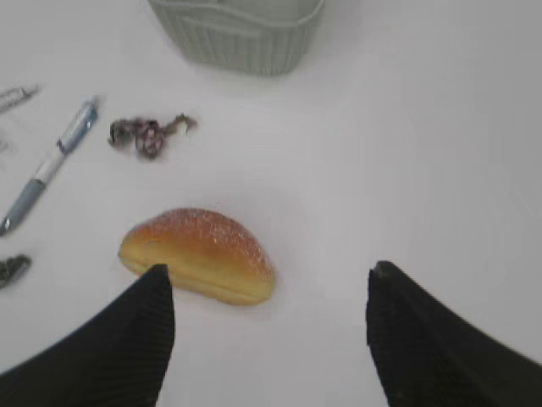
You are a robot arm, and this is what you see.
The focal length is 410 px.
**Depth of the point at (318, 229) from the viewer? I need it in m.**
0.353

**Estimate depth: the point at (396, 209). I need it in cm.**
36.1

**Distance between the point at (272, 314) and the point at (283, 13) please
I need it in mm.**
296

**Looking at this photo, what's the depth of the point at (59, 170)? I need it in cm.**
35.9

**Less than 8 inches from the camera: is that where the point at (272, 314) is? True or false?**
False

